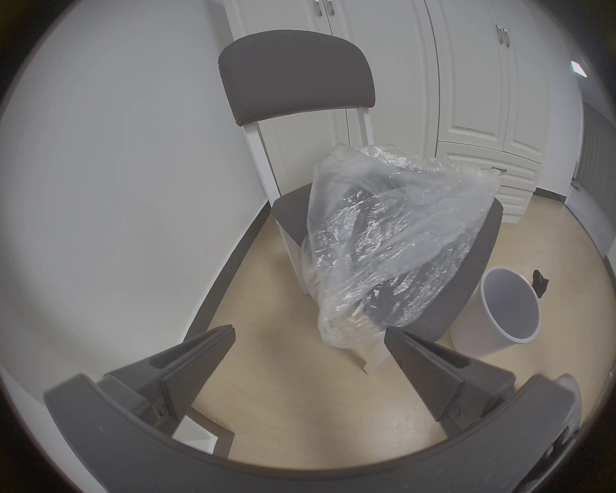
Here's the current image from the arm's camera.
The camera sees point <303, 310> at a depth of 618 millimeters.
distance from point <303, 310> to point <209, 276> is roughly 443 millimeters
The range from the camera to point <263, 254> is 900 millimeters.
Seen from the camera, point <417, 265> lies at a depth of 121 millimeters.
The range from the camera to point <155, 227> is 436 millimeters.
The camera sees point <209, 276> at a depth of 669 millimeters.
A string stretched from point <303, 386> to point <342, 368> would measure 134 millimeters.
